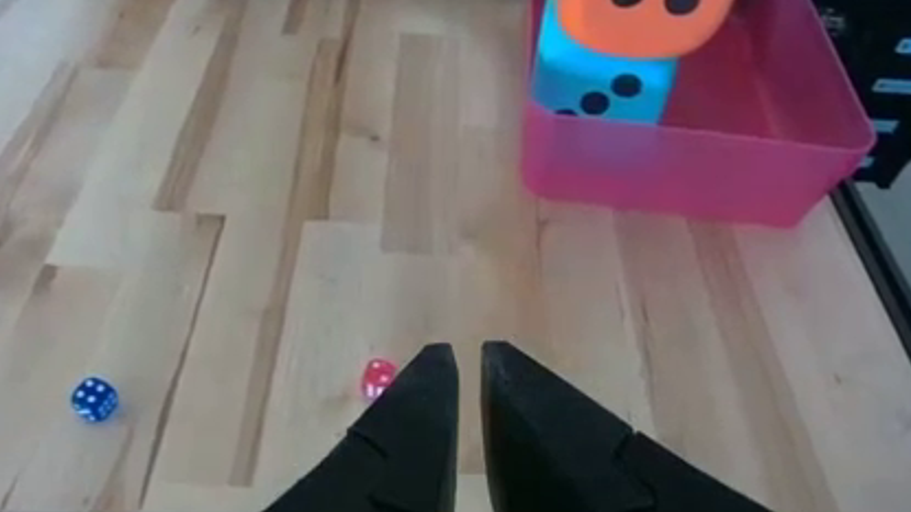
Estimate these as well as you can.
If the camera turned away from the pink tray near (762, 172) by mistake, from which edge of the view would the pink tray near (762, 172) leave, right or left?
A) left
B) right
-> B
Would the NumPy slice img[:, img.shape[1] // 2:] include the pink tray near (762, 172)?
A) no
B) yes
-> B
